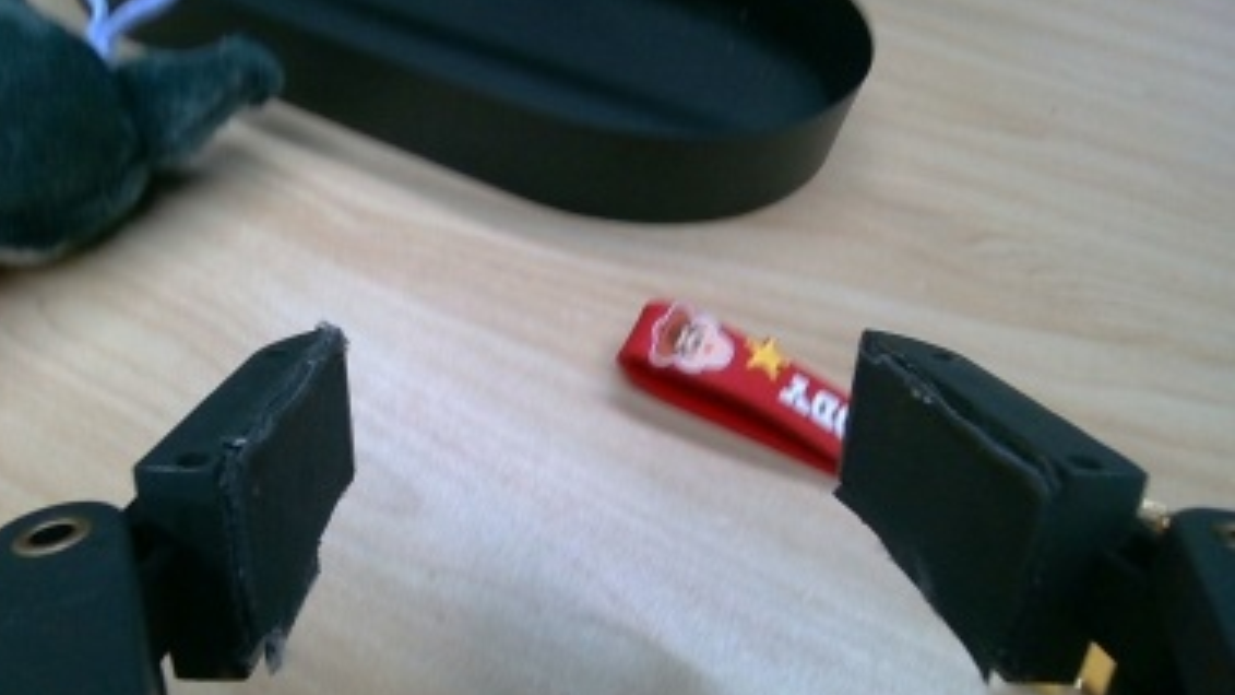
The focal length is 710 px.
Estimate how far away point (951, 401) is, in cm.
7.9
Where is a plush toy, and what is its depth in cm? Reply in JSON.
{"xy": [11, 132], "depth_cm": 14.5}
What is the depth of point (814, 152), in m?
0.204
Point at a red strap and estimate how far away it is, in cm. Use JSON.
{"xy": [725, 375], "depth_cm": 15.0}
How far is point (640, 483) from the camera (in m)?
0.148
